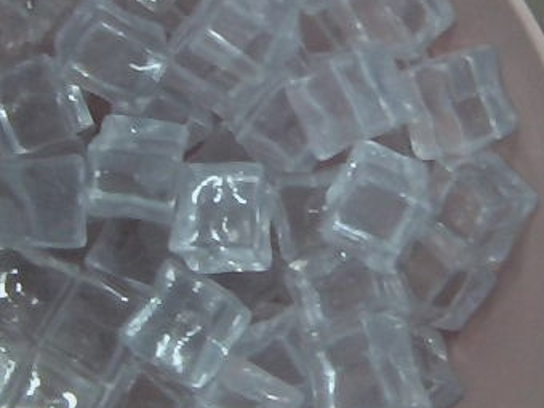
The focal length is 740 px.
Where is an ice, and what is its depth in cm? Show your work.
Pixel: (31, 197)
Opposite edges: (31, 159), (33, 247)
Apparent size = √((33 - 31)² + (247 - 159)²) = 88 px
Real size ≈ 2.2 cm
Distance = focal length × real size / apparent size = 740 × 2.2 / 88 = 18.5 cm
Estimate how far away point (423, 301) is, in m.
0.203
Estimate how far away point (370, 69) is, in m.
0.197
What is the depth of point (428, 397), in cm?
19.6
